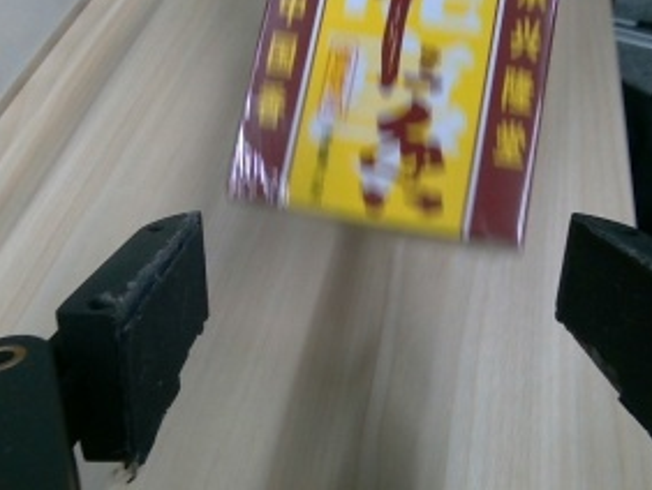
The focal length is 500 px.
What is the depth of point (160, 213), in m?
0.17
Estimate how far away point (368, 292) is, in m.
0.16
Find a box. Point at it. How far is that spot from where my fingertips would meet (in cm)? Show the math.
Where the fingertips would meet: at (382, 246), depth: about 11.4 cm
Box: at (391, 119), depth: about 10.1 cm
Forward = object depth - fingertip depth = 10.1 - 11.4 = -1.3 cm
Right of the fingertips: about 0.1 cm
Down from the fingertips: about -2.6 cm
Straight-line distance = sqrt(forward^2 + right^2 + down^2) = sqrt((-1.3)^2 + 0.1^2 + (-2.6)^2) = 2.9 cm
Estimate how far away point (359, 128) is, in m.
0.10
